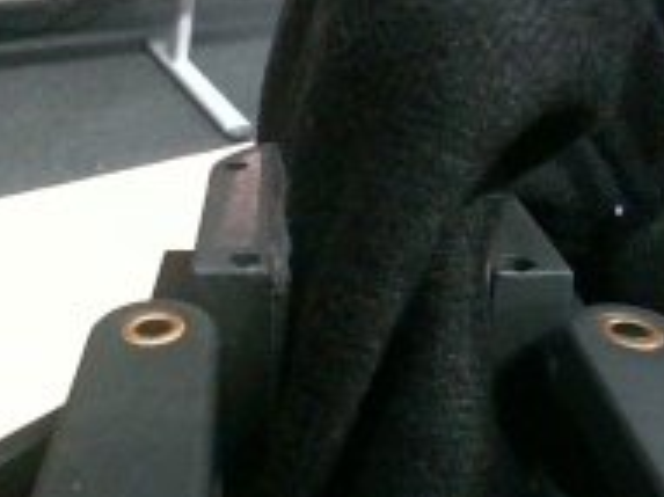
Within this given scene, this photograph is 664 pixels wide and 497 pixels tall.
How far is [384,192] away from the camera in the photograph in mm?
75

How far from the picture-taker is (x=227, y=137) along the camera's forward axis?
177.4 centimetres

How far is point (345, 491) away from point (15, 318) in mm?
430

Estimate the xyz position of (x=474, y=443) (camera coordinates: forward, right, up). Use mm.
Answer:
(76, 14, -19)

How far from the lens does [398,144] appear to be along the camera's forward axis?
0.244 ft

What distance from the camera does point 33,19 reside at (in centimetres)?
207.2

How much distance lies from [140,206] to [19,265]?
0.359 ft

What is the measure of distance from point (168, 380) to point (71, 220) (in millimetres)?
505

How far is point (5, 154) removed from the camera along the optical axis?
155.7 centimetres

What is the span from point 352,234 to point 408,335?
1.2 cm

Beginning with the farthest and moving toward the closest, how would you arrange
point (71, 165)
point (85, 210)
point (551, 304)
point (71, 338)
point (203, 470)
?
1. point (71, 165)
2. point (85, 210)
3. point (71, 338)
4. point (551, 304)
5. point (203, 470)

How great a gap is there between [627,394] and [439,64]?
1.34 inches

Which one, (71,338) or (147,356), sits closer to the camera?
(147,356)

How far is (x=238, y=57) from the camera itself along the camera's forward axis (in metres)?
2.139

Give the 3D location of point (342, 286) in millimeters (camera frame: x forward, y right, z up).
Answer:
(77, 1, -4)

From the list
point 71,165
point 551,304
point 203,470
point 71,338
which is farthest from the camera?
point 71,165

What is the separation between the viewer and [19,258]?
1.634ft

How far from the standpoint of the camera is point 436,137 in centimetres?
7.3

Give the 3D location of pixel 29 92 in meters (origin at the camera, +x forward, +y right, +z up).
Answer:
(1.768, -0.738, 0.381)

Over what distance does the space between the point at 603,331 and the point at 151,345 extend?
4.3cm

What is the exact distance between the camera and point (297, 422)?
0.078 m

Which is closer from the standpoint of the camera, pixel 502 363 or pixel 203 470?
pixel 203 470
